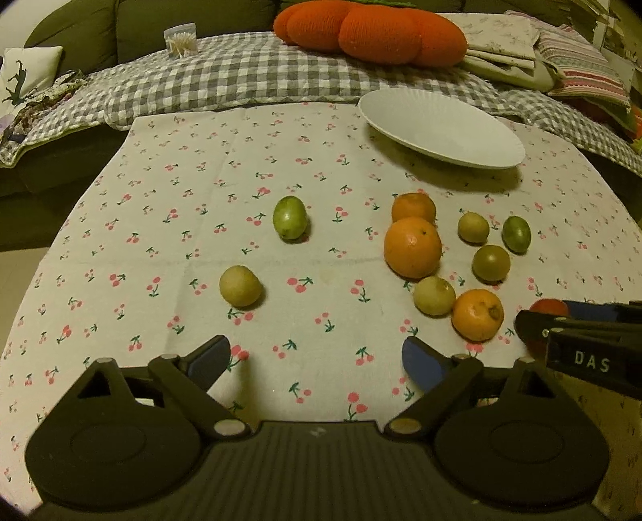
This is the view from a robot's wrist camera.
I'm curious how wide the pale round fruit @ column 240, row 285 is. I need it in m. 0.030 meters
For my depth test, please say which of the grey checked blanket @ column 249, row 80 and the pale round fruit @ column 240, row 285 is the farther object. the grey checked blanket
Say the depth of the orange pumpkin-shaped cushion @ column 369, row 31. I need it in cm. 33.1 centimeters
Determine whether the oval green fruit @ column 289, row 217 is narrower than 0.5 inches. no
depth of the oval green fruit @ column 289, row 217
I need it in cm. 22.0 centimeters
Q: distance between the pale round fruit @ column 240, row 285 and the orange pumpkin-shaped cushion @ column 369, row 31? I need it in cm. 40.8 centimeters
